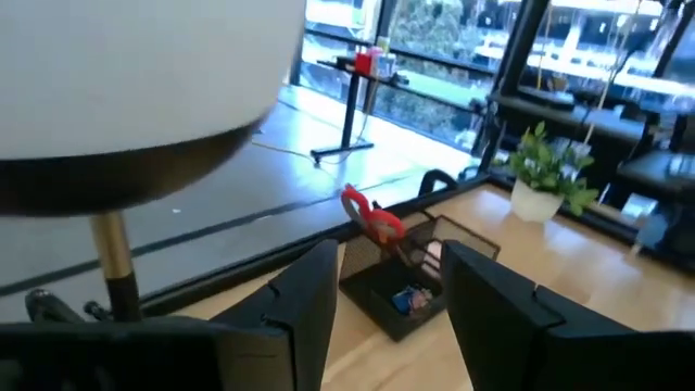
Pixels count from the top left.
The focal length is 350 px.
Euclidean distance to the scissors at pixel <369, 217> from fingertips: 23.1 cm.
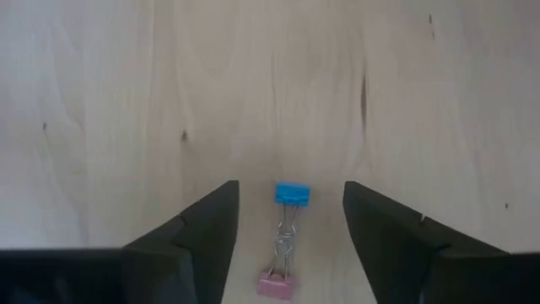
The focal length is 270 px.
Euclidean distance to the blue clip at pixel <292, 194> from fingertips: 1.6 cm.
